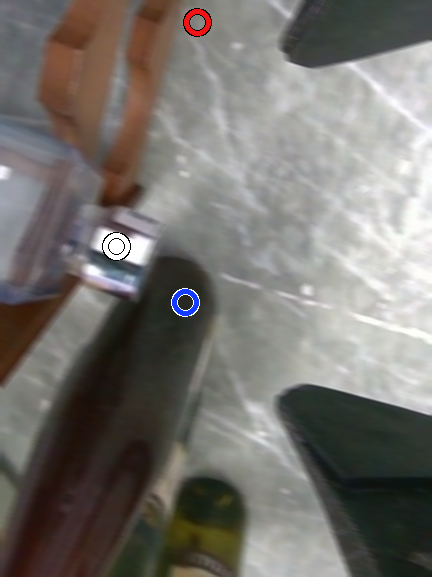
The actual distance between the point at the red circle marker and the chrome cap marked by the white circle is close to 18.9 cm.
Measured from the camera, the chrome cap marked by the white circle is 21.2 cm away.
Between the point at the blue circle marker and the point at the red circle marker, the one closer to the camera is the point at the red circle marker.
